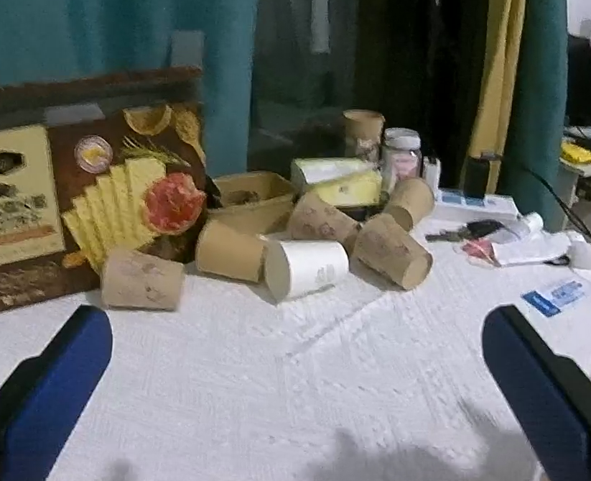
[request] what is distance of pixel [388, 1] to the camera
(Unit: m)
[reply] It's roughly 1.224 metres from the lens.
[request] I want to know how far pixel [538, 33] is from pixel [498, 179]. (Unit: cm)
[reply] About 45.3 centimetres, straight-line.
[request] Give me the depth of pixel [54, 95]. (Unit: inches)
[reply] Depth: 16.1 inches.
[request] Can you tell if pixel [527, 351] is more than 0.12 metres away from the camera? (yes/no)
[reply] No.
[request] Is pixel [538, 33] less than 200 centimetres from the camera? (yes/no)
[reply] Yes.
